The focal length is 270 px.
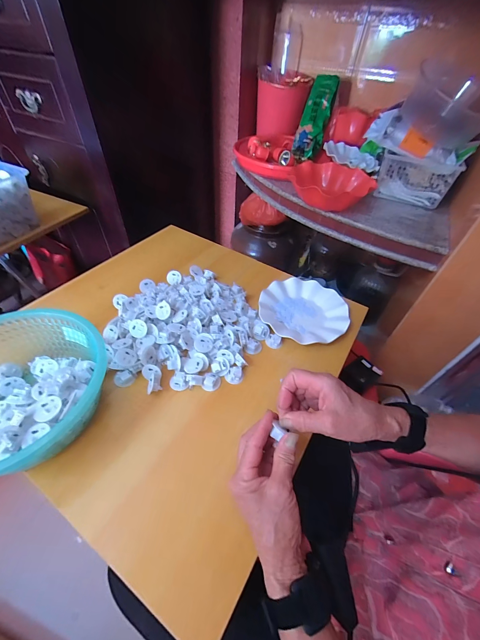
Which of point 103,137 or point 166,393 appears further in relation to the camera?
point 103,137

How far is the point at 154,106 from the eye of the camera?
950 mm

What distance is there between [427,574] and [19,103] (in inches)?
48.46

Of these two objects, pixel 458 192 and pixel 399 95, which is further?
pixel 399 95

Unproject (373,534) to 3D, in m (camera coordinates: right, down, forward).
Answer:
(0.169, 0.270, 0.336)

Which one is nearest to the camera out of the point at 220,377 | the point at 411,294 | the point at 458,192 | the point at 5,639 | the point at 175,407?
the point at 175,407

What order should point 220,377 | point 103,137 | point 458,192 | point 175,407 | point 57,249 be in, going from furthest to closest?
1. point 57,249
2. point 103,137
3. point 458,192
4. point 220,377
5. point 175,407

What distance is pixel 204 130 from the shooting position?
102.9 cm

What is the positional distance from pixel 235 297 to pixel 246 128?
2.908 ft

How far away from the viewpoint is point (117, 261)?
2.138 feet

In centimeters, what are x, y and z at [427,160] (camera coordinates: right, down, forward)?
(49.3, -41.8, 70.2)

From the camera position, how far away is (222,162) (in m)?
1.131

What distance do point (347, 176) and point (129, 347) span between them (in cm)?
77.9

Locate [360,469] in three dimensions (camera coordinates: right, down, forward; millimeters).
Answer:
(189, 234, 420)

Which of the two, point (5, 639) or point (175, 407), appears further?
point (5, 639)

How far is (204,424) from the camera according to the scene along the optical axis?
0.409 m

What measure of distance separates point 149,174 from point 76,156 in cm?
43.5

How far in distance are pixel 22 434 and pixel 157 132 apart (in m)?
1.090

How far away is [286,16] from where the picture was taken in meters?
0.871

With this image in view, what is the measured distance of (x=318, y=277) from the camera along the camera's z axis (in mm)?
1333

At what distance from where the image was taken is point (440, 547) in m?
0.271

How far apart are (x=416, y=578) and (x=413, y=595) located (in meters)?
0.017

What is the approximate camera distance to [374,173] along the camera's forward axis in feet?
2.706
